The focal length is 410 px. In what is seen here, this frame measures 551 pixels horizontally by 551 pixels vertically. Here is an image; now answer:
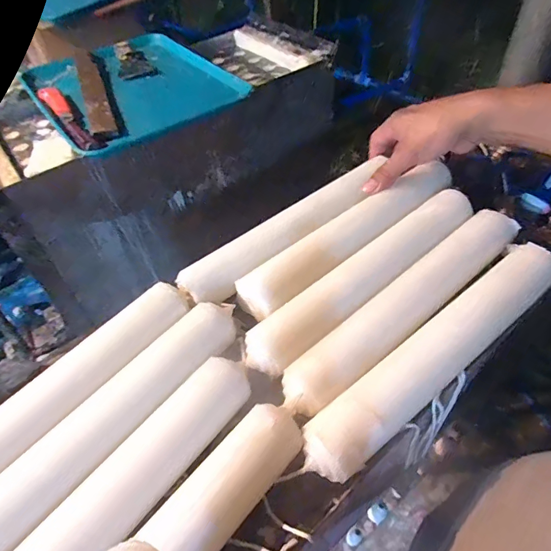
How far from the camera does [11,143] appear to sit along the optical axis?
779mm

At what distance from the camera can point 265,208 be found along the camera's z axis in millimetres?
1018

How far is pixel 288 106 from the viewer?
0.915 m

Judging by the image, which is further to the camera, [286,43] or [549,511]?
[286,43]

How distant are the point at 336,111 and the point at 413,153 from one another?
0.601 meters

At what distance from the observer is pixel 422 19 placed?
1220mm

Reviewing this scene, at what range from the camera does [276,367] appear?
34.4 cm

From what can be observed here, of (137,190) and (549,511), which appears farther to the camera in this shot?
(137,190)

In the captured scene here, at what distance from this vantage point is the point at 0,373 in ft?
5.176

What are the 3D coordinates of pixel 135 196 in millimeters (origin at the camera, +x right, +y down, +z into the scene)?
(-271, -154, 791)

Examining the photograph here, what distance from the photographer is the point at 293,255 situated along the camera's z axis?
398mm

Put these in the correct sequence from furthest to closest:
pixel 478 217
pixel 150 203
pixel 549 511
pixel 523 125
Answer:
pixel 150 203 → pixel 478 217 → pixel 523 125 → pixel 549 511

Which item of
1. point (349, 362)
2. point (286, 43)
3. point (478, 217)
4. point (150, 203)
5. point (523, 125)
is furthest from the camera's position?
point (286, 43)

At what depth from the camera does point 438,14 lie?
1192mm

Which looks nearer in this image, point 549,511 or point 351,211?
point 549,511

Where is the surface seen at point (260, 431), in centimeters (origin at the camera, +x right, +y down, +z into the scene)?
(-1.1, 11.3, 29.5)

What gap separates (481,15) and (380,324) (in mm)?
1204

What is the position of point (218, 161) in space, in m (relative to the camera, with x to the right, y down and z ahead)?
(-0.124, -0.247, 0.885)

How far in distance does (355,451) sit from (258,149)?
0.775m

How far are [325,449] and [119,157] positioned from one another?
62.8cm

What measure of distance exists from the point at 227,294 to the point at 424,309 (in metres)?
0.189

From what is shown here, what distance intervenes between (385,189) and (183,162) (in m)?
0.504

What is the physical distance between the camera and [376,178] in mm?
454
